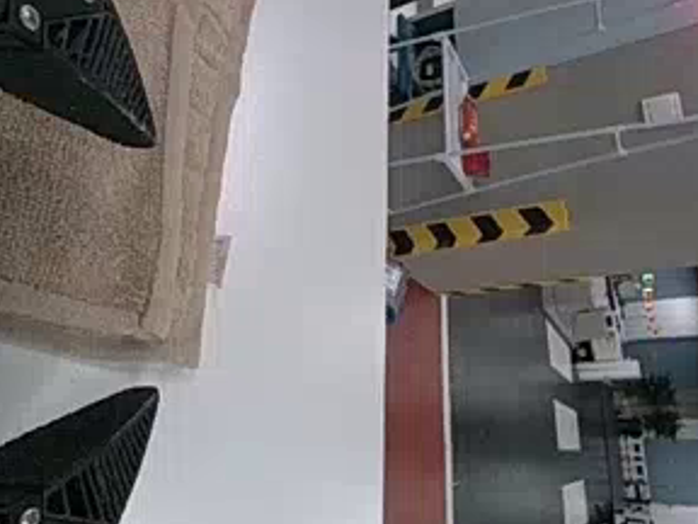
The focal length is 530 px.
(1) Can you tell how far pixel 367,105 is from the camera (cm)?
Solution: Depth: 43 centimetres.
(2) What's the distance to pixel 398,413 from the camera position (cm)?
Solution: Somewhere near 235 centimetres.
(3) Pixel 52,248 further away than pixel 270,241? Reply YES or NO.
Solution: NO
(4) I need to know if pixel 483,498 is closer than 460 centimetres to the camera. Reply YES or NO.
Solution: YES
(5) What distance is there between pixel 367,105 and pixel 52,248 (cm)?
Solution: About 30 centimetres, straight-line.
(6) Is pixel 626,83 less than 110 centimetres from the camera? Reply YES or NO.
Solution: NO
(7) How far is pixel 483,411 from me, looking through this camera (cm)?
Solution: Maybe 347 centimetres.
